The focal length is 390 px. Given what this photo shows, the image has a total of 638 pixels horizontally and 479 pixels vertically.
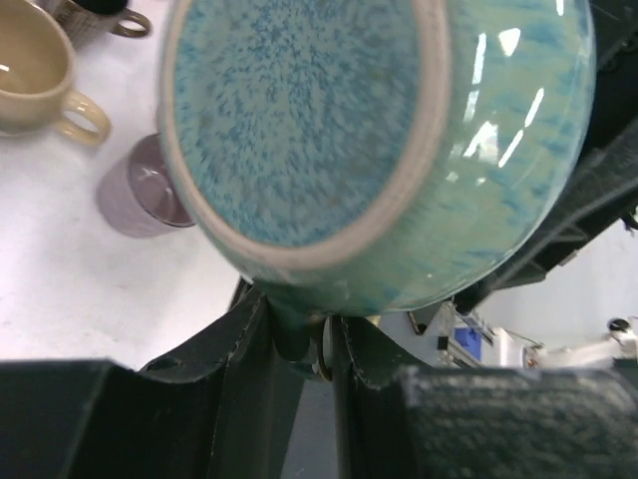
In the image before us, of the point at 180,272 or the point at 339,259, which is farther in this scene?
the point at 180,272

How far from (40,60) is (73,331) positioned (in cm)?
23.7

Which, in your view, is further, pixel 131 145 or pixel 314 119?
pixel 131 145

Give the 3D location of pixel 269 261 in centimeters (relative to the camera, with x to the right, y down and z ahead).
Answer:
(-1.2, 0.4, 9.4)

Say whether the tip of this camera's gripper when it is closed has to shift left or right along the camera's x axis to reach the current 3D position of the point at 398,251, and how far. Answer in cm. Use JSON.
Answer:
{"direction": "right", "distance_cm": 2.2}

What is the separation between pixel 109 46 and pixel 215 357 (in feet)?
1.50

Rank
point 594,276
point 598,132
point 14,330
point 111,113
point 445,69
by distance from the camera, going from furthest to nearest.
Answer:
point 594,276 → point 111,113 → point 14,330 → point 598,132 → point 445,69

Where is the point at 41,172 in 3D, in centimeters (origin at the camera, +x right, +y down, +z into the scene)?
(-25.2, -6.6, 35.1)

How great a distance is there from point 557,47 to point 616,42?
0.08 m

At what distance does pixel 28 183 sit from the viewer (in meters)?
0.34

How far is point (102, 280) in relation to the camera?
37.6cm

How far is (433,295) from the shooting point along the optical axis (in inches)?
3.81

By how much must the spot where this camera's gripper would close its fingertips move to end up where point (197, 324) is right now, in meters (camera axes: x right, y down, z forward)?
(-0.133, 0.074, 0.295)

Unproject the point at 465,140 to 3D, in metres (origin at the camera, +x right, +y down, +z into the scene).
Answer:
(0.028, -0.020, 0.077)

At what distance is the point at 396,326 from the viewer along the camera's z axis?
69.9 centimetres

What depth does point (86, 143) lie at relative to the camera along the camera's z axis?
0.35 metres

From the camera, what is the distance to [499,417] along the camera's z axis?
0.03 metres

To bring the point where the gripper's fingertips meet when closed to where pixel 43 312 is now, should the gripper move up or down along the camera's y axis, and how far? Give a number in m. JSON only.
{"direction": "down", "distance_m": 0.042}

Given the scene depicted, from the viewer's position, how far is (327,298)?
3.77 inches

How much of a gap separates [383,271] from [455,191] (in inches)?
0.90

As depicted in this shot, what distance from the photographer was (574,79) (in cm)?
8.0

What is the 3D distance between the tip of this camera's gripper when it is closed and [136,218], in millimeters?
268

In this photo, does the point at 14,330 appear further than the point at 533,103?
Yes

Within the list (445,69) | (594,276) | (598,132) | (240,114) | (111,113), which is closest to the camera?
(445,69)

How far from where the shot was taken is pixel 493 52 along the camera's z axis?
0.241 ft

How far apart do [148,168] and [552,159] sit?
1.133 ft

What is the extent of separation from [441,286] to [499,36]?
5.4 cm
